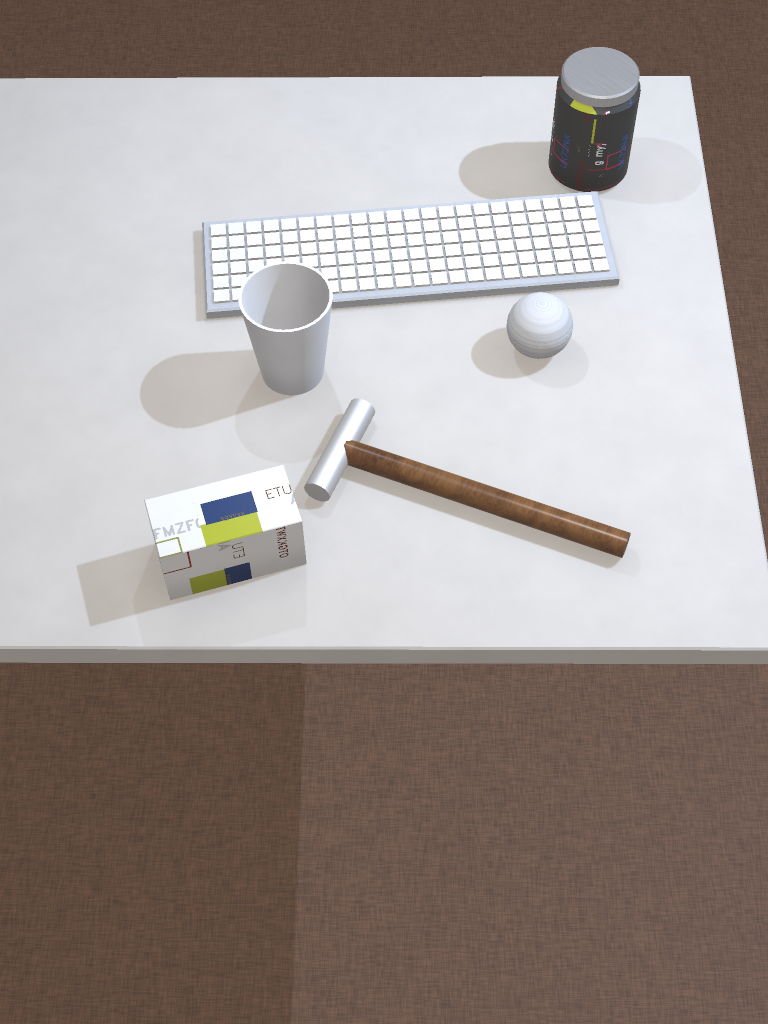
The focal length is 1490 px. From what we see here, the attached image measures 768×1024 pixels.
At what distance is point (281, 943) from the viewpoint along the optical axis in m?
2.012

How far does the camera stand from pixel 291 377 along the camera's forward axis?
146.6 centimetres

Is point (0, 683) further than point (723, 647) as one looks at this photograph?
Yes

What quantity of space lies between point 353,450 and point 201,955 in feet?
2.955

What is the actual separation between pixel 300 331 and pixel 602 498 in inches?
12.91

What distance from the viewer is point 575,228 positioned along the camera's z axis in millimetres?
1597

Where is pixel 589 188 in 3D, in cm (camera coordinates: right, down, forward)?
(22.6, -35.6, 163.8)

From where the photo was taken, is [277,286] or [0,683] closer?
[277,286]

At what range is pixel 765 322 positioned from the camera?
103.01 inches

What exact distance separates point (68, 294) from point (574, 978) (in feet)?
3.646

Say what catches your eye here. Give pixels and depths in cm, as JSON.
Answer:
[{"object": "cup", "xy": [287, 308], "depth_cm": 148.7}, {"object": "keyboard", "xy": [420, 250], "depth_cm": 158.1}]

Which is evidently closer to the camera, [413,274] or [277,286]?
[277,286]

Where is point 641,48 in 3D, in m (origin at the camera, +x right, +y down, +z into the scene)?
(0.523, -0.942, 3.027)

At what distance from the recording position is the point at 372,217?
1609mm

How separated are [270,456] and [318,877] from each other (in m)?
0.828

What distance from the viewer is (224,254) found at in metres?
1.581

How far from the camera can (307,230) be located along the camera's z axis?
1599mm

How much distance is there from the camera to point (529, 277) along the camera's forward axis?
5.123ft
